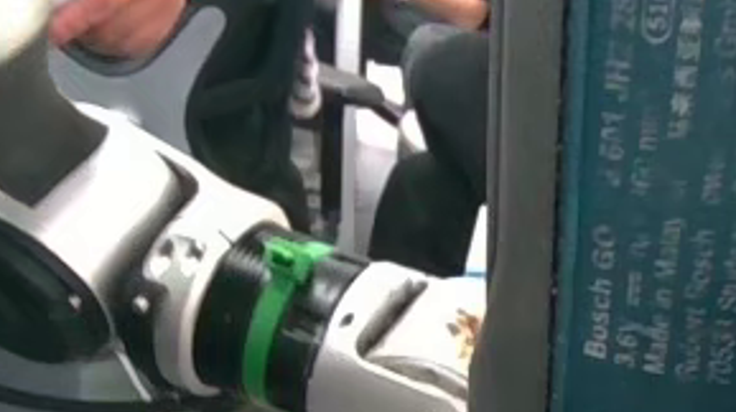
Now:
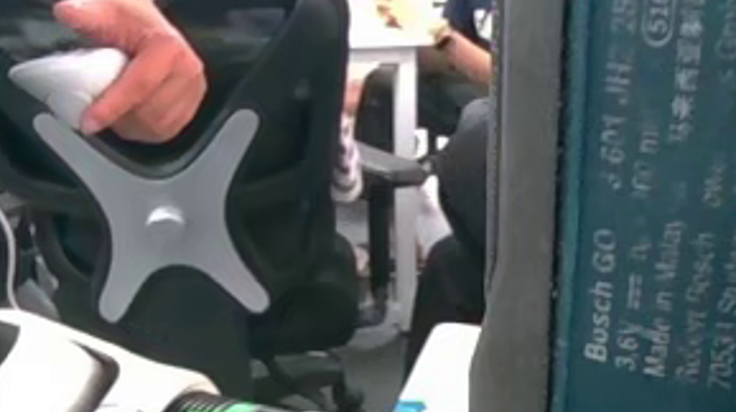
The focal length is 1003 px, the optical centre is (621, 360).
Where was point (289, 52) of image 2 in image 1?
out of view
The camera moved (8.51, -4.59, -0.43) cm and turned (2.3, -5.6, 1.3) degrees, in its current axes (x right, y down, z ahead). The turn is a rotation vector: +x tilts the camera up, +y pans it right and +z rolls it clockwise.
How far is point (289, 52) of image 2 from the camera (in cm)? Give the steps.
In image 1: out of view, so can't triangulate
Depth by eye ≈ 113.3 cm
